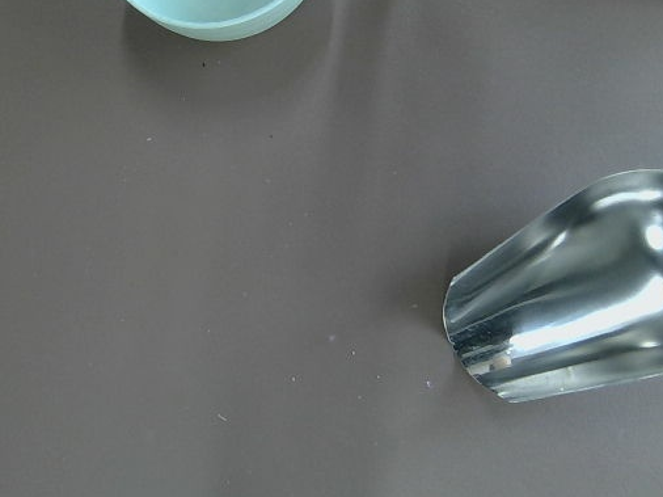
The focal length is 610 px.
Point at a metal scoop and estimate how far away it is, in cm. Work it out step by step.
Pixel: (582, 291)
Opposite edges: (566, 199), (604, 386)
Size in pixels = sqrt((604 - 566)**2 + (386 - 199)**2) = 191 px
Real size ~ 9.6 cm
Distance from the camera = focal length * real size / size in pixels = 610 * 9.6 / 191 = 30.7 cm
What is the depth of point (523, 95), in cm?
35.1
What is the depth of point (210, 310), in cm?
36.1
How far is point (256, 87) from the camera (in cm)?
37.6
